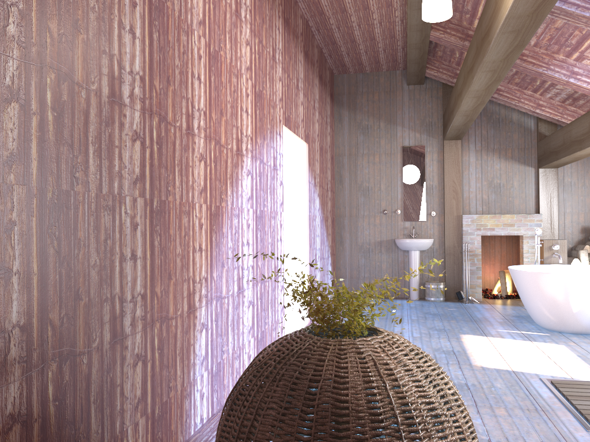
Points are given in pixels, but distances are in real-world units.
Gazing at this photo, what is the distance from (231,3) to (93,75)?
1.89m

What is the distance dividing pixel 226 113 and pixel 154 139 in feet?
3.45

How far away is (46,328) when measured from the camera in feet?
5.62

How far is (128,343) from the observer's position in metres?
2.21

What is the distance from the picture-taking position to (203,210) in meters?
3.03

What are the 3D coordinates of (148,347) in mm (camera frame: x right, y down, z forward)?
(-681, 590, 2382)

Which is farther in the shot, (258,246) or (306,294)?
(258,246)

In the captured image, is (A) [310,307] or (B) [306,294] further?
(B) [306,294]

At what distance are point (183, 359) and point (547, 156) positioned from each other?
6.27 meters

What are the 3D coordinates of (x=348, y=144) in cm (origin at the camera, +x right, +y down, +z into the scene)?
(88, -124, 832)

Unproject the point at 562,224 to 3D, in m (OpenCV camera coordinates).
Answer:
(4.01, 0.06, 7.65)

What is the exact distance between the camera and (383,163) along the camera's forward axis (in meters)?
8.20

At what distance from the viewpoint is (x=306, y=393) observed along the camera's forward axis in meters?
1.61

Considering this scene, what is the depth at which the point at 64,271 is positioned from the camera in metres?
1.80

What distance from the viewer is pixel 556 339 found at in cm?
506

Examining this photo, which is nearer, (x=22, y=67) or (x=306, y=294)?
(x=22, y=67)

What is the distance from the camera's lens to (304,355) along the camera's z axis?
1718mm

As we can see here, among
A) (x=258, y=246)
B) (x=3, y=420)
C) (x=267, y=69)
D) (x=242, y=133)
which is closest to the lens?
(x=3, y=420)

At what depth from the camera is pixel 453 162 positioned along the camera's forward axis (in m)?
7.89

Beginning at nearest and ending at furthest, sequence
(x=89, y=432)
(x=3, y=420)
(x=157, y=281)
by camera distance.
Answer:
(x=3, y=420) < (x=89, y=432) < (x=157, y=281)

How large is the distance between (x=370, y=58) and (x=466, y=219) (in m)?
2.81

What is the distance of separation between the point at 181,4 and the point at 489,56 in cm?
244

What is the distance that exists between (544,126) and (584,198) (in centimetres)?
122
